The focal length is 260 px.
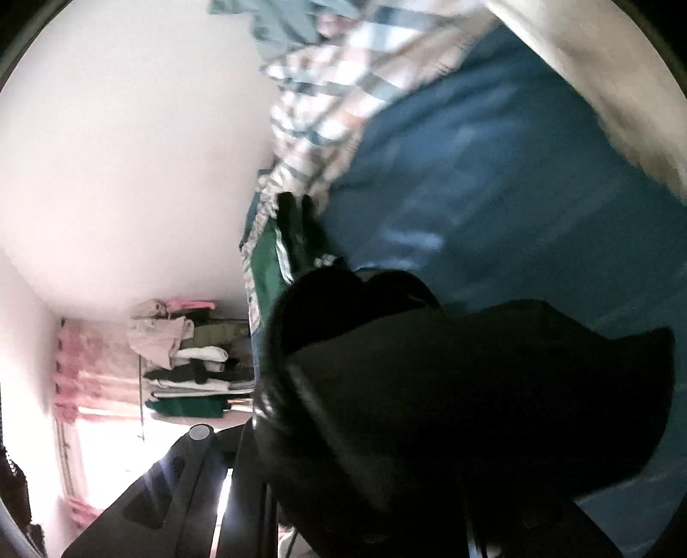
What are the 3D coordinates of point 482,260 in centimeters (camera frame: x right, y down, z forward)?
(10.8, -2.1, 18.2)

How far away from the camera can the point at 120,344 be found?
1760 mm

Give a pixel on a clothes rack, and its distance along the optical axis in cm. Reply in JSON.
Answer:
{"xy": [189, 365], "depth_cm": 162.0}

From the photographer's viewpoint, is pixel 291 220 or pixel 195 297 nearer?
pixel 291 220

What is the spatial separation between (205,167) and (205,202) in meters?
0.216

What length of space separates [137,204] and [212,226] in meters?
0.443

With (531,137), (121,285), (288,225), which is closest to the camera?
(531,137)

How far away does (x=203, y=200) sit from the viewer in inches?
42.04

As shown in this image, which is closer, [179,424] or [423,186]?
[423,186]

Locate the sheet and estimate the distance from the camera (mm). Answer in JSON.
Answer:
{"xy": [515, 193], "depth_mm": 151}

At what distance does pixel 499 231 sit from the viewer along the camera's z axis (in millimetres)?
167

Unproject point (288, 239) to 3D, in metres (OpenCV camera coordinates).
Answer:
(-0.090, -0.080, 0.422)

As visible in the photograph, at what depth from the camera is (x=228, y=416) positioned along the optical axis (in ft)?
5.456

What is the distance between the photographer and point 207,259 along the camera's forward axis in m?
1.471

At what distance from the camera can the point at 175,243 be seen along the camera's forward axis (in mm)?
1266

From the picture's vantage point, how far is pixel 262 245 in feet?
1.724

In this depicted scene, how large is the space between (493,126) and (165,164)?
1.170m

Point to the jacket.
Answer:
[451,408]

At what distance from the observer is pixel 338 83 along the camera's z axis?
0.312 metres

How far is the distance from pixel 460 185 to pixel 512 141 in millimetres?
64
